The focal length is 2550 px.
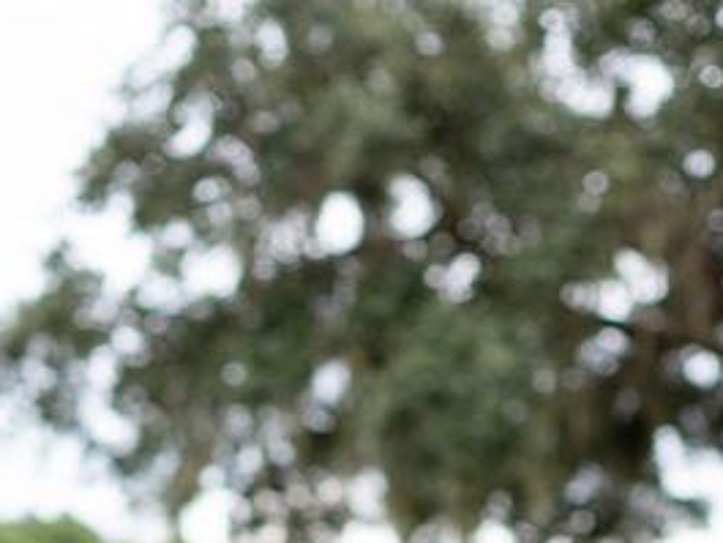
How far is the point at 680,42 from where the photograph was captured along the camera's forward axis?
16704 mm

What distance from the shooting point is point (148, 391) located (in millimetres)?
19415

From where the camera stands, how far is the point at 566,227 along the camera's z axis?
699 inches

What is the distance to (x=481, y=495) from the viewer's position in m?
17.8

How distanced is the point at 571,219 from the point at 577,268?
0.34m

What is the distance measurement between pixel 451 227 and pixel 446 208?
0.73 ft

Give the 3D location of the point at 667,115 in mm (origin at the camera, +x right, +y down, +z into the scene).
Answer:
(2077, -1056, 17473)

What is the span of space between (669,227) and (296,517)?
366 cm

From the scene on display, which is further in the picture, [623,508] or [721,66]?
[623,508]

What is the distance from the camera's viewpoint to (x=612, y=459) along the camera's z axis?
19.2m

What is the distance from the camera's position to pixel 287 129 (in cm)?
1858

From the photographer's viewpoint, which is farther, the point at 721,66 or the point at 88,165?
the point at 88,165

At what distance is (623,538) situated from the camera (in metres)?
19.6

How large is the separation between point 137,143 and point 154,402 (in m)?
2.01

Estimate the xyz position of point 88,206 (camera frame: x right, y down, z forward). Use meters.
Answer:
(-2.07, -0.50, 19.34)

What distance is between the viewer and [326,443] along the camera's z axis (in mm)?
18813

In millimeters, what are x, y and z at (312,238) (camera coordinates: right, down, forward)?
(-364, -242, 18919)

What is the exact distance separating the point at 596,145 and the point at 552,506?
2.90m

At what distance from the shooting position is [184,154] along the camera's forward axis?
62.2ft

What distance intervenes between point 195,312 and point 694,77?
4480 millimetres
